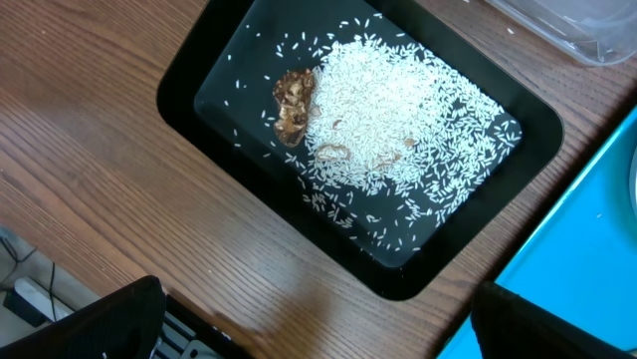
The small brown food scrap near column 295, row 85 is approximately 2.6cm in width.
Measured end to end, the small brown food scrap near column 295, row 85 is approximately 5.8cm.
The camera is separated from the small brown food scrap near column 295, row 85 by 25.4cm.
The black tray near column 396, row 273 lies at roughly 28.9cm from the camera.
